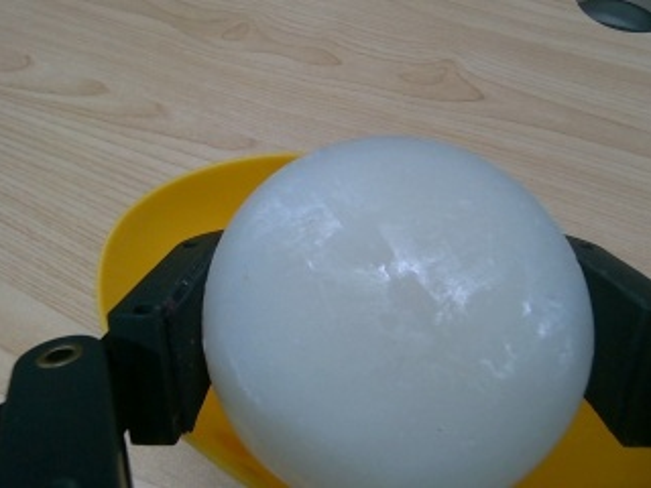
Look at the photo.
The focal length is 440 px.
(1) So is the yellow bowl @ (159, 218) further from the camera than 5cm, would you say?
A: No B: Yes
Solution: B
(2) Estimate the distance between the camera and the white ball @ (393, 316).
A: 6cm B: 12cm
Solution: A
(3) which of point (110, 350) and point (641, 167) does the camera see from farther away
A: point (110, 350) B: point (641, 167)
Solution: B
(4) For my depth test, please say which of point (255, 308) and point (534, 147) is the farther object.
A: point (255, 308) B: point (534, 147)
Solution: B
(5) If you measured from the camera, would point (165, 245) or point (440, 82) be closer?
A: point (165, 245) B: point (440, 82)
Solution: A
